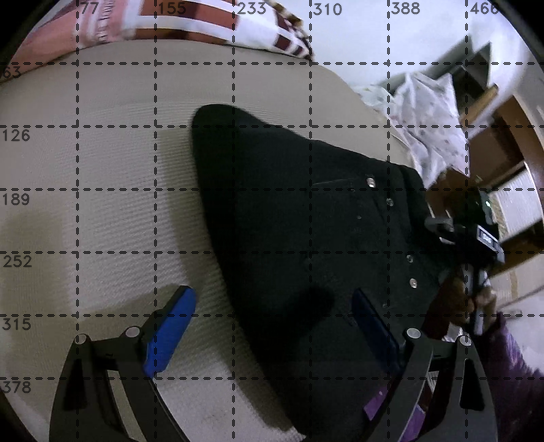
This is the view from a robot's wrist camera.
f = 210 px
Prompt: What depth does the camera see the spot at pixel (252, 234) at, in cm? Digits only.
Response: 12.1

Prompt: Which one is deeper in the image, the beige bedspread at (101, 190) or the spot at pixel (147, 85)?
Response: spot at pixel (147, 85)

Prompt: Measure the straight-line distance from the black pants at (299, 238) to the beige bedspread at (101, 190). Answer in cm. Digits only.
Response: 14.1

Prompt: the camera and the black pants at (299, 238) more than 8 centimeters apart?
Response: Yes.

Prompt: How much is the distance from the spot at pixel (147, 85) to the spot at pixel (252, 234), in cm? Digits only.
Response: 20.1

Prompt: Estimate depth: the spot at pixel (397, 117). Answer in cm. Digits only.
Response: 75.5

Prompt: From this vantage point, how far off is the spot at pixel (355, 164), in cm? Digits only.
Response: 18.0

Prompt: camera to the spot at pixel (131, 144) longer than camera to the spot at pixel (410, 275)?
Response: No.

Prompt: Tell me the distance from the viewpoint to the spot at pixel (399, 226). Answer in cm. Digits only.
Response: 19.5

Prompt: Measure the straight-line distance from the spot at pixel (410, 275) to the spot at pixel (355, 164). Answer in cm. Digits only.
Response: 12.5

